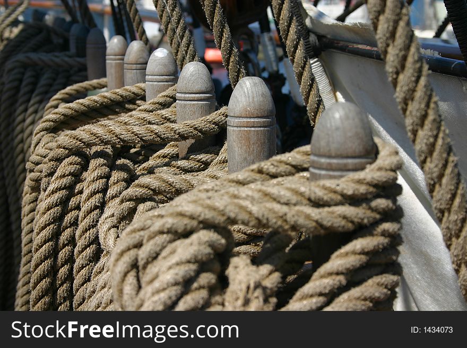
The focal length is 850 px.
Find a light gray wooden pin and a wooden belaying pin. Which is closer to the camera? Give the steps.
Light gray wooden pin: pixel (338, 161), depth ≈ 71.7 cm
Wooden belaying pin: pixel (194, 103), depth ≈ 105.4 cm
Compare the depths: 71.7 < 105.4
Closer: light gray wooden pin
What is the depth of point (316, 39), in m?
1.36
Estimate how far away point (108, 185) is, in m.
1.02
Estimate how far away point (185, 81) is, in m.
1.05
